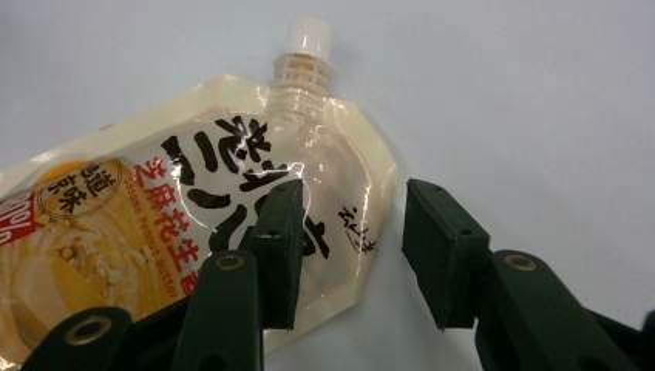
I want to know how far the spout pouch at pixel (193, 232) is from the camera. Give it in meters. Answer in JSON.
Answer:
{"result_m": 0.102}
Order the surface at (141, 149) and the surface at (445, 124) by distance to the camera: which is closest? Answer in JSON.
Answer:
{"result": "surface at (141, 149)"}
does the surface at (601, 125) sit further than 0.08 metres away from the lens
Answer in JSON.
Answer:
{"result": true}
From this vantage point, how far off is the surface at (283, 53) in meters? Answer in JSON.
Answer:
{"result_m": 0.124}
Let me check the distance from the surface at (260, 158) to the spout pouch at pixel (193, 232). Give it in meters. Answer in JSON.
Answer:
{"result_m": 0.033}
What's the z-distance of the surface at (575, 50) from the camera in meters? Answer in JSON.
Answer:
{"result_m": 0.149}
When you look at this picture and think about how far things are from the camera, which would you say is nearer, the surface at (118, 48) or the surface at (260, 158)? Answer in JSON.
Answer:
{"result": "surface at (260, 158)"}
